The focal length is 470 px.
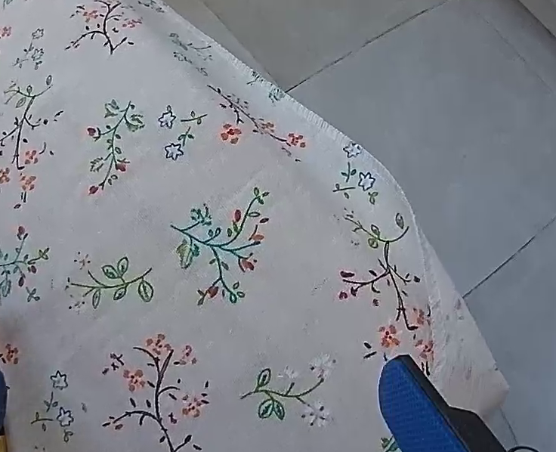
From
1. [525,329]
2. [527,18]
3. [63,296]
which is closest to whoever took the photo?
[63,296]

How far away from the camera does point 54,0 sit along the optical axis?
0.267 meters

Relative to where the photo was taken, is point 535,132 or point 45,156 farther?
point 535,132

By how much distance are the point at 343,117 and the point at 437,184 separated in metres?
0.129

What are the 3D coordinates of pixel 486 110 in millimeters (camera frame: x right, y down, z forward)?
(255, -136, 510)

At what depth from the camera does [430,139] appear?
50.7cm

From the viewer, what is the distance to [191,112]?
0.231 meters

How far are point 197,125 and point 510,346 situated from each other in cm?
40.1

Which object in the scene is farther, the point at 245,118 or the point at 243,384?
the point at 245,118

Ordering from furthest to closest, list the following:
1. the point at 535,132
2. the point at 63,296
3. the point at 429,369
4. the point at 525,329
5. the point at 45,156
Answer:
the point at 535,132 > the point at 525,329 > the point at 45,156 > the point at 63,296 > the point at 429,369

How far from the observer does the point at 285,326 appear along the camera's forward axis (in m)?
0.200

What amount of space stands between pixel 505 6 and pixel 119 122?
22.69 inches

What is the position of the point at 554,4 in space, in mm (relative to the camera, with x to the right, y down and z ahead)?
(358, -269, 457)

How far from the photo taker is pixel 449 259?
472 mm

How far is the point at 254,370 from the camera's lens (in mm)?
196

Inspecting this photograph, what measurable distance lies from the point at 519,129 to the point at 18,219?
52.8 cm

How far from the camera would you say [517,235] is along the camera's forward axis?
47.0 centimetres

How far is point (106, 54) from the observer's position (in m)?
0.248

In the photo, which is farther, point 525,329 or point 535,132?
point 535,132

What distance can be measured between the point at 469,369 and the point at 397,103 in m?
0.393

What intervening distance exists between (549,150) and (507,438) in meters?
0.327

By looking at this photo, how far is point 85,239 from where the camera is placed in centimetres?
21.8

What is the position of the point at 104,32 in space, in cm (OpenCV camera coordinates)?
(-10.2, -11.9, 25.3)
